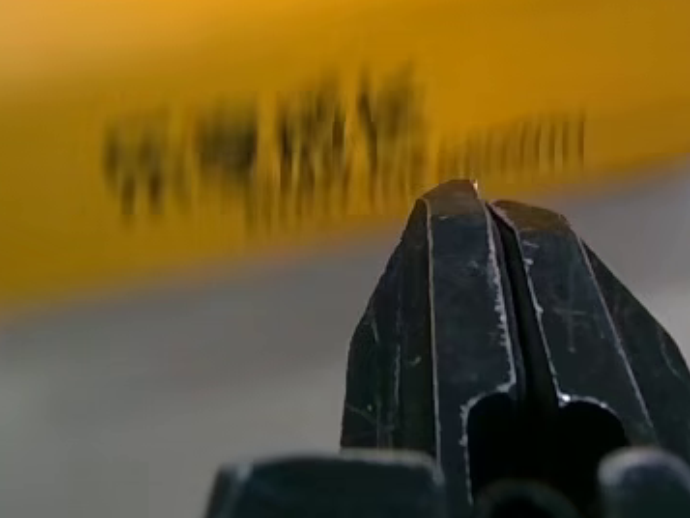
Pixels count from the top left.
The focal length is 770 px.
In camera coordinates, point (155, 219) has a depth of 12.5 centimetres.
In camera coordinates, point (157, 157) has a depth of 11.9 centimetres.
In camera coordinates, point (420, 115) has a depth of 11.6 centimetres.
